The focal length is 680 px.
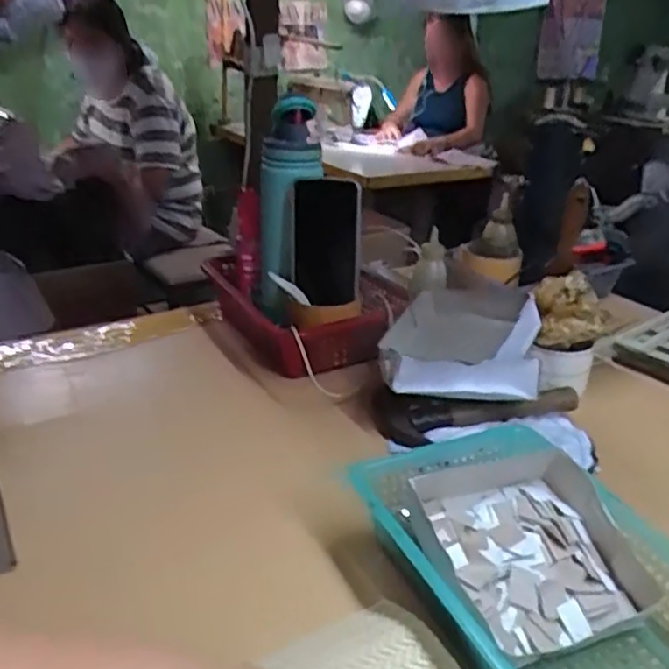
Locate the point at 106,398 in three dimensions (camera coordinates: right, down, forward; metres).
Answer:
(-0.253, 0.072, 0.757)

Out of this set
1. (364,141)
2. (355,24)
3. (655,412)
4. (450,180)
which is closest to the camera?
(655,412)

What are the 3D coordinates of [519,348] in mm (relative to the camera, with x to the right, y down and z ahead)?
(185, 14, 680)

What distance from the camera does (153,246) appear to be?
1.86 m

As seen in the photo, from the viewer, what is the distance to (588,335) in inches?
28.25

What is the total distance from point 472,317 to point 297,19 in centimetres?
208.2

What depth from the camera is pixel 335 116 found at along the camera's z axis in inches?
99.34

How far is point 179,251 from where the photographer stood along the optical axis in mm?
1898

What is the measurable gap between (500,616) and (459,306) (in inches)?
15.66

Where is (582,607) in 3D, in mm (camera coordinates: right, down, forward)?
(167, 184, 459)

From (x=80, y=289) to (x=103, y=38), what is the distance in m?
0.61

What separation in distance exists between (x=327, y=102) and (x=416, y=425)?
2.01 m

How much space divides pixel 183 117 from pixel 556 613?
1.59 meters

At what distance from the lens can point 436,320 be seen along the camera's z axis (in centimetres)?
77.4

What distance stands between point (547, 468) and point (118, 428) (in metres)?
0.43

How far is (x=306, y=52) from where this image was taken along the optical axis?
8.624 ft

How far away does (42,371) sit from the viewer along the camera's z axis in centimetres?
75.1

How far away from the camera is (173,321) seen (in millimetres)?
870

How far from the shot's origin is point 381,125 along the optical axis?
254.6cm

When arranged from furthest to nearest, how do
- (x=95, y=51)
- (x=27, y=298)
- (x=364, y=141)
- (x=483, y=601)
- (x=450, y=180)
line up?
(x=364, y=141), (x=450, y=180), (x=95, y=51), (x=27, y=298), (x=483, y=601)

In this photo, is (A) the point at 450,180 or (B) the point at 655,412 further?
(A) the point at 450,180

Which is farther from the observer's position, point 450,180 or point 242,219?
point 450,180

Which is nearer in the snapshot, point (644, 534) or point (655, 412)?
point (644, 534)
